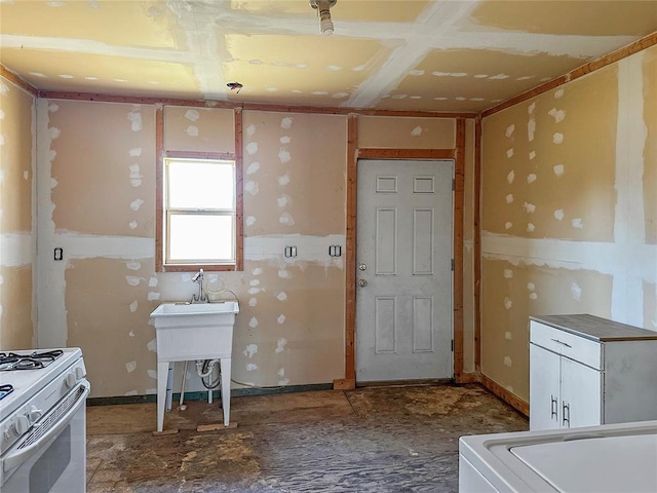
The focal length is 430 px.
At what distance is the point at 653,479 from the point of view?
3.10 ft

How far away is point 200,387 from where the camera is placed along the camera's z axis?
3.75 metres

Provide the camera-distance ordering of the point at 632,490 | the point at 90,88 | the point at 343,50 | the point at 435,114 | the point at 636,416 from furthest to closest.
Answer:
the point at 435,114, the point at 90,88, the point at 343,50, the point at 636,416, the point at 632,490

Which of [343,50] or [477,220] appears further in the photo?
[477,220]

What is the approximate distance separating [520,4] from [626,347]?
1.79 m

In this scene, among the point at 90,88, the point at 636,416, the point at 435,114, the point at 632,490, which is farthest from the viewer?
the point at 435,114

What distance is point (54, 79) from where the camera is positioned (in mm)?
3209

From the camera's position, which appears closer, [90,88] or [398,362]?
[90,88]

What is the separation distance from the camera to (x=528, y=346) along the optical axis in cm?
347

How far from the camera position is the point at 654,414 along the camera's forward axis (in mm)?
2215

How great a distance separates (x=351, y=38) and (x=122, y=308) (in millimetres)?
2808

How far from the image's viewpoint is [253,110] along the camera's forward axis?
3.84 metres

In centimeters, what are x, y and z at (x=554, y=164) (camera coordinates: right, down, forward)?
(166, -60, 318)

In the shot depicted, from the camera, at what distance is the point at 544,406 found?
2.66m

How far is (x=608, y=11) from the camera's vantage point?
215 cm

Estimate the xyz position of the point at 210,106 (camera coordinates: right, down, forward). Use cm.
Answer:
(-103, -122, 377)

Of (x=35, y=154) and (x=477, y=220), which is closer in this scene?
(x=35, y=154)

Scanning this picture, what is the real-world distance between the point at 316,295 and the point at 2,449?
284cm

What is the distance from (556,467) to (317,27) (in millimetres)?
2226

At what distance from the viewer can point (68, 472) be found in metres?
1.68

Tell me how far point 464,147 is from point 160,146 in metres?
2.79

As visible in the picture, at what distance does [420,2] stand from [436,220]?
2362 mm

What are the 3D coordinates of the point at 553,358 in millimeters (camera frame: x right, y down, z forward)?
(1336, 667, 2561)
